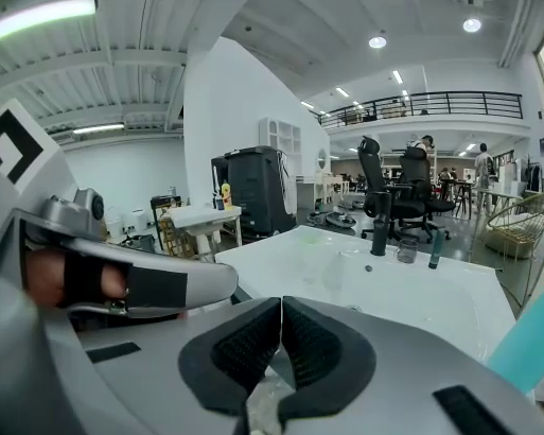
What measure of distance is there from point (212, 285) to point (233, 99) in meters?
3.211

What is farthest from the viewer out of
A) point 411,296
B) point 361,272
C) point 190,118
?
point 190,118

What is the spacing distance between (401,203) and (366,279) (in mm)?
1256

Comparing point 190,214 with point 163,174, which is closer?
point 190,214

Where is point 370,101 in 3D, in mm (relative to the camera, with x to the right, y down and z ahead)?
(3695, -4473, 4651)

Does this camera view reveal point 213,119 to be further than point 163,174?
No

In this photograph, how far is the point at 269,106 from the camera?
2.960m

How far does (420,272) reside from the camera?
0.296m

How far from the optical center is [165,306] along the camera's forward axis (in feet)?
0.271

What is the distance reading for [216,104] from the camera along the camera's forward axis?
2.236m

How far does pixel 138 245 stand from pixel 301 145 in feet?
13.295

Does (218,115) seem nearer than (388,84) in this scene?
Yes

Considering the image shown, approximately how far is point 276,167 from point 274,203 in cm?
40.2

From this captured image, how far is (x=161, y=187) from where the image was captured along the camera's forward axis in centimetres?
431.9

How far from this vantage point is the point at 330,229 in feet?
6.698

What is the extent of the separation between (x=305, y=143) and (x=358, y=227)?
259.4 centimetres

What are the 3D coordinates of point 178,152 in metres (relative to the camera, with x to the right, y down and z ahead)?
(-2.946, -2.031, 4.478)

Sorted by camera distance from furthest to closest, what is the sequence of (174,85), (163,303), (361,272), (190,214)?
(174,85) > (190,214) > (361,272) > (163,303)

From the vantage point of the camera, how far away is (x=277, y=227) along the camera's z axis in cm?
176.6

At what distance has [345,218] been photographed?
2.067 meters

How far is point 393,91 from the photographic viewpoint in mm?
4177

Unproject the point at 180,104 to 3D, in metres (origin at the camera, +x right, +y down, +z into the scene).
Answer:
(-1.803, -2.180, 2.521)

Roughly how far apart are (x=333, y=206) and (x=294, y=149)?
1.621m
